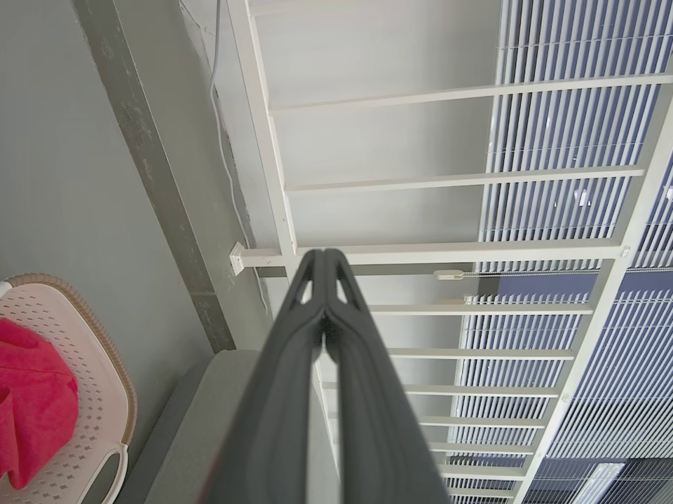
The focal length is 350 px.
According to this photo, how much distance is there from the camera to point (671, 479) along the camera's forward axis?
63.43 inches

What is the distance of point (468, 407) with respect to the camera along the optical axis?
130.6 centimetres

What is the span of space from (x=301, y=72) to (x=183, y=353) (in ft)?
2.610

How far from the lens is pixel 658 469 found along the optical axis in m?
1.565

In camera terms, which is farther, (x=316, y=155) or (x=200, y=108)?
(x=316, y=155)

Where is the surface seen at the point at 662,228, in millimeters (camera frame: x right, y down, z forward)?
(915, -66, 988)

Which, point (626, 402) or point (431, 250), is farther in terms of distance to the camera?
point (626, 402)

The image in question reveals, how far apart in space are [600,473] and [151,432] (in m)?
1.948

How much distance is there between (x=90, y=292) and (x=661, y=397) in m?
1.857

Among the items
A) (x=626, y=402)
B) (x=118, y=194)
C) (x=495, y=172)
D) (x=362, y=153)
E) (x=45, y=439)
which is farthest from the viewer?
(x=626, y=402)

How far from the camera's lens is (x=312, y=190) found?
32.69 inches

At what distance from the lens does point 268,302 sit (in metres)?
1.272

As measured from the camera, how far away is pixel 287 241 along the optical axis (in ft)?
2.968

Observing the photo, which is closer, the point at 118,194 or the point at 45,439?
the point at 45,439

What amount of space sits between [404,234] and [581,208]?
0.484 metres

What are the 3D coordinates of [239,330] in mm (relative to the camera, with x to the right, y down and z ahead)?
(-285, 231, 994)

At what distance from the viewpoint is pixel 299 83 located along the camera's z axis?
92.3cm

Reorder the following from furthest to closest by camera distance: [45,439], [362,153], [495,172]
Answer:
1. [362,153]
2. [495,172]
3. [45,439]

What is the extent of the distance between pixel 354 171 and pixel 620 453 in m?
1.682

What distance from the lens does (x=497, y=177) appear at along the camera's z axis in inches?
30.55

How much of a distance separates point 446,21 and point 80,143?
0.845 meters

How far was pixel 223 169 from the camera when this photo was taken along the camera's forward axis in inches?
36.04

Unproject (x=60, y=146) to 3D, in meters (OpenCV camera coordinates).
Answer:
(-0.437, -0.168, 0.497)
